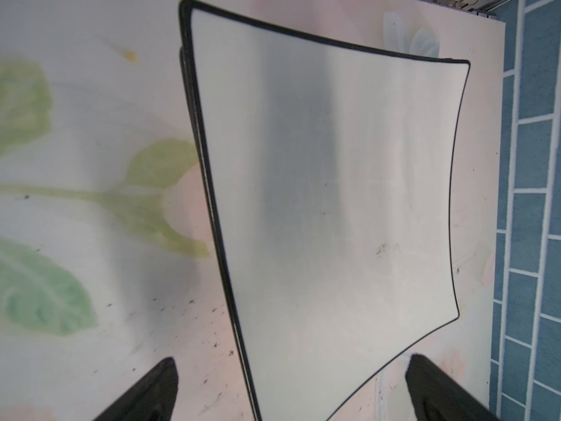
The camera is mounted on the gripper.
the spot at <196, 363> distance to camera: 13 centimeters
camera depth of the spot at <451, 134>: 26 centimeters
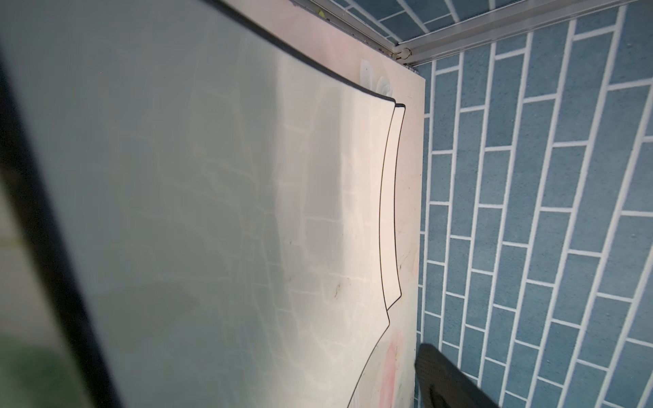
the spot at <88, 292> distance to camera: 8 centimeters
camera depth of the spot at <508, 81>: 35 centimeters
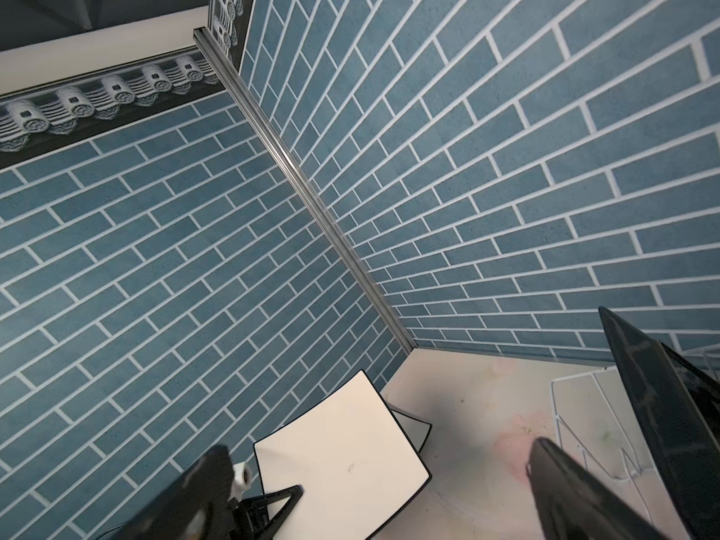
the spot at <642, 398> distance to camera: 20 centimeters
camera depth of the spot at <253, 407>: 73 centimeters
